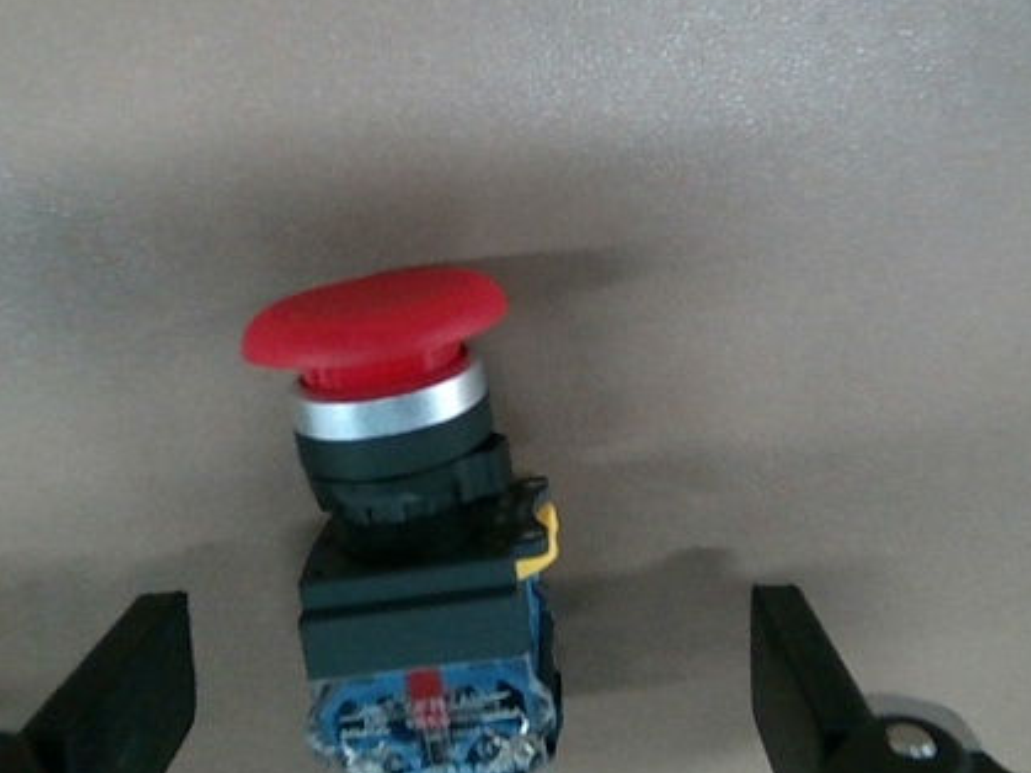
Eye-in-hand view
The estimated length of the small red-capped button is 0.037 m.
